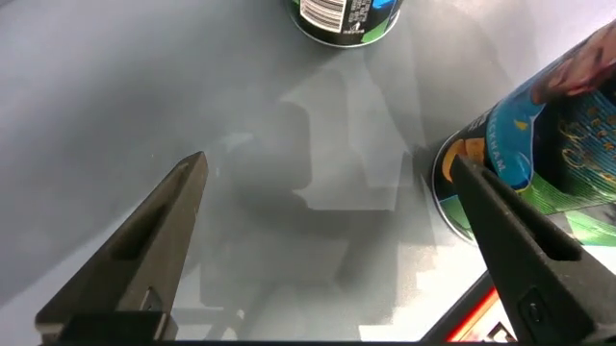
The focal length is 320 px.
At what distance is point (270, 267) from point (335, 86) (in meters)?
0.103

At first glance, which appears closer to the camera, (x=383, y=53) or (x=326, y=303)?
(x=326, y=303)

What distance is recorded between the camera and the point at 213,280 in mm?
150

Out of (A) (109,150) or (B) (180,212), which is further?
(A) (109,150)

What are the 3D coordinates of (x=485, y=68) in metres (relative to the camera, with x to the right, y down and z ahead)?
(0.104, -0.064, 0.179)

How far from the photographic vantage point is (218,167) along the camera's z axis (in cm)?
16.4

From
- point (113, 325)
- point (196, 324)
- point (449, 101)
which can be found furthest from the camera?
point (449, 101)

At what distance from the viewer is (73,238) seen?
6.12 inches

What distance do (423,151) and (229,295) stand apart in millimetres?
121

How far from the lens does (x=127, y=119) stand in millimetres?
171

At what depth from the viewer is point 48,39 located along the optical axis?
184 mm

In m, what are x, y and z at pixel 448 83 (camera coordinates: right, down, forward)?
(0.081, -0.055, 0.177)

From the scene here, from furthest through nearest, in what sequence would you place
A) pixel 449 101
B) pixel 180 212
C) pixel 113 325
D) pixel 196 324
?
pixel 449 101 > pixel 196 324 > pixel 180 212 > pixel 113 325

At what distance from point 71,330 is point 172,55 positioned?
161mm

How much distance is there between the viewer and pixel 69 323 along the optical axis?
2.44 inches

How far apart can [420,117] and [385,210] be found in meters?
0.056

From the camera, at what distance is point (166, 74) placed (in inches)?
7.03

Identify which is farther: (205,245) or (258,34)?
(258,34)

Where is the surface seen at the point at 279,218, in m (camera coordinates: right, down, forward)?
(-0.013, 0.019, 0.158)

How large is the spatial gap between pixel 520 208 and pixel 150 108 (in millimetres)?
176

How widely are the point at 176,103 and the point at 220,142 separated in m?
0.035

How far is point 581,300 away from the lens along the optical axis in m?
0.067

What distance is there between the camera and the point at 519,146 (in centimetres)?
10.4
